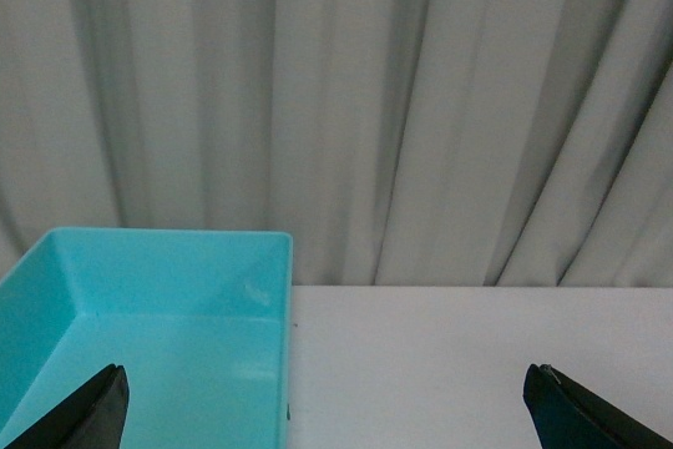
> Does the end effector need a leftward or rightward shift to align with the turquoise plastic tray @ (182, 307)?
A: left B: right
A
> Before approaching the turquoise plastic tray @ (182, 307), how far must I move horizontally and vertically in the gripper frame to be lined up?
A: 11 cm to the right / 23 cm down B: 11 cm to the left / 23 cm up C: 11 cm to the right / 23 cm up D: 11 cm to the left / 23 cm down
D
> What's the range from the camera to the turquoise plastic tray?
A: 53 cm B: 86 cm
A
